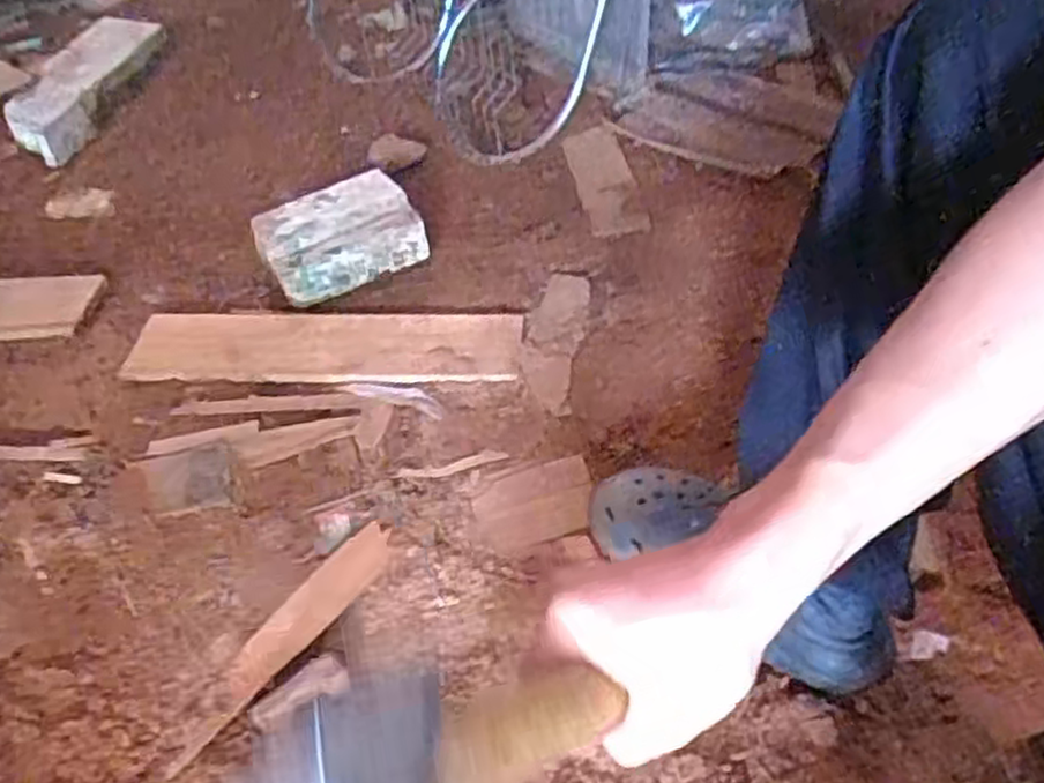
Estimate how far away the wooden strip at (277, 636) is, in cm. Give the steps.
Edge pixels: (391, 548), (163, 776)
Actual size ≈ 25.5 cm
Size in pixels = √((391 − 163)² + (776 − 548)²) = 322 px
Focal length ≈ 910 px
Depth = focal length × actual size ÷ size in pixels = 910 × 25.5 ÷ 322 = 72.1 cm
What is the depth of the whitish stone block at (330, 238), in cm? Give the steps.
Edge pixels: (266, 266), (413, 205)
Actual size ≈ 17.9 cm
Size in pixels = √((413 − 266)² + (266 − 205)²) = 159 px
Depth = focal length × actual size ÷ size in pixels = 910 × 17.9 ÷ 159 = 102.4 cm
